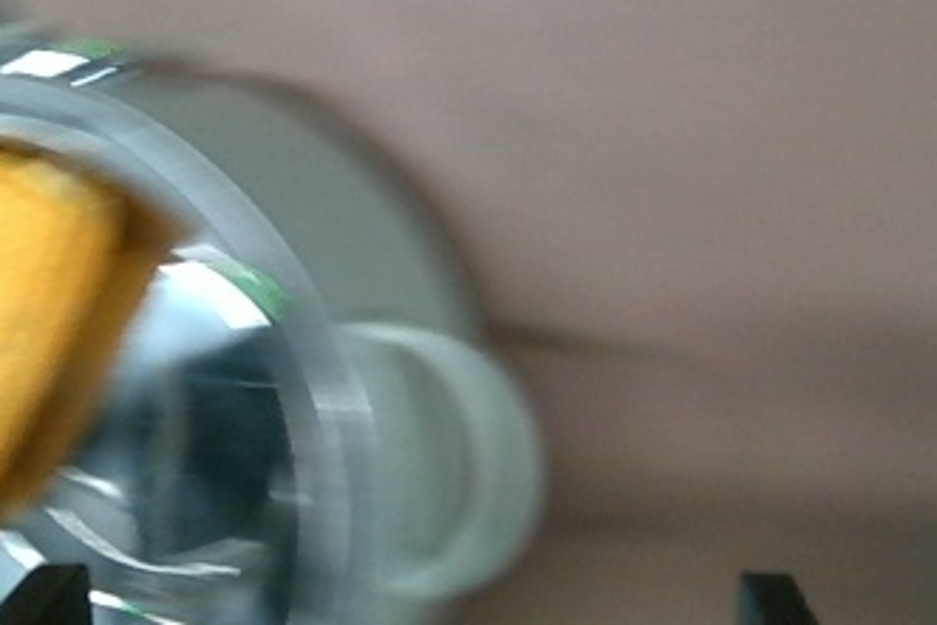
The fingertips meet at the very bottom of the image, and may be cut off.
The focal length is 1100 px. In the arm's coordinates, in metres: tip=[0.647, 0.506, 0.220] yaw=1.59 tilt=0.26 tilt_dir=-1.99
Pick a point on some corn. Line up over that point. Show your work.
Corn: pixel (15, 250)
Where the gripper would land: (611, 360)
Error right in the image ≈ -0.151 m
Error up in the image ≈ 0.047 m
Image right, in the arm's axes = (cos(yaw), sin(yaw)) = (cos(1.59), sin(1.59)) = (-0.019, 1.000)
Image up, in the arm's axes = (-sin(yaw), cos(yaw)) = (-1.000, -0.019)
Move = error right * image right + error up * image up = -0.151 * (-0.019, 1.000) + 0.047 * (-1.000, -0.019) = (-0.044, -0.152) m
Goal = tip + move = (0.647, 0.506) + (-0.044, -0.152) = (0.603, 0.354) m
Distance to move = sqrt((-0.044)^2 + (-0.152)^2) = 0.158 m
Lined up already (within 0.02 m)? 0.158 >= 0.02, so no
